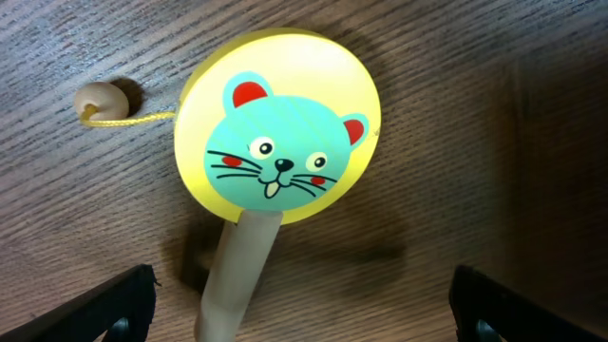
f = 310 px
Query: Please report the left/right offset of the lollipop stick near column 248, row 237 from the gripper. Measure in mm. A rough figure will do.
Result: 15 millimetres to the left.
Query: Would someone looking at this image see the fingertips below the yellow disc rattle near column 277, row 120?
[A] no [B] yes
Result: B
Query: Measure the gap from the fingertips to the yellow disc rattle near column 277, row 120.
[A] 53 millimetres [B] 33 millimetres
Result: A
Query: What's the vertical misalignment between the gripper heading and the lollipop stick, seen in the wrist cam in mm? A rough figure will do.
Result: 19 millimetres up.
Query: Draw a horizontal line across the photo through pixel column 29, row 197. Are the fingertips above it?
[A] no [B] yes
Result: A
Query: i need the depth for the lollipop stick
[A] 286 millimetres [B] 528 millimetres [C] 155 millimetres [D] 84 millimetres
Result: D
